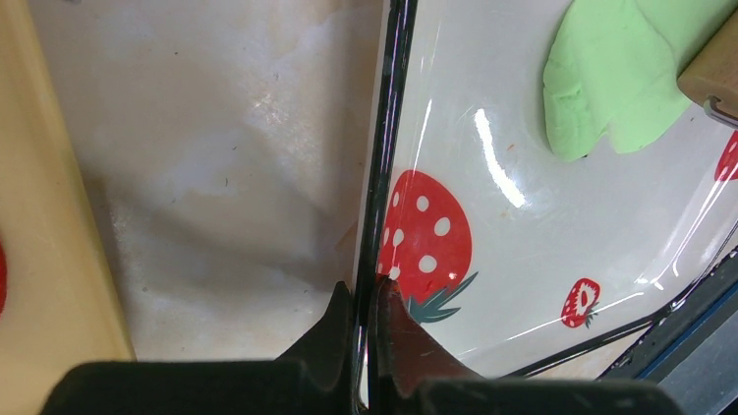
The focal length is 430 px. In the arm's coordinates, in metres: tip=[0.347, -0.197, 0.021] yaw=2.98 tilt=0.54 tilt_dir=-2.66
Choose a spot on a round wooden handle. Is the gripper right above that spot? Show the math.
Round wooden handle: pixel (731, 73)
Going straight down, the gripper lands at: (359, 277)
Gap right in the image ≈ 0.140 m
Gap up in the image ≈ 0.064 m
Image right, in the arm's axes = (cos(yaw), sin(yaw)) = (cos(2.98), sin(2.98)) = (-0.987, 0.161)
Image up, in the arm's axes = (-sin(yaw), cos(yaw)) = (-0.161, -0.987)
Move = gap right × image right + gap up × image up = 0.140 × (-0.987, 0.161) + 0.064 × (-0.161, -0.987) = (-0.148, -0.041) m
New position = tip + move = (0.347, -0.197) + (-0.148, -0.041) = (0.199, -0.238) m
Distance to move = √((-0.148)² + (-0.041)²) = 0.154 m
Lined up (within 0.02 m)? 0.154 ≥ 0.02, so no
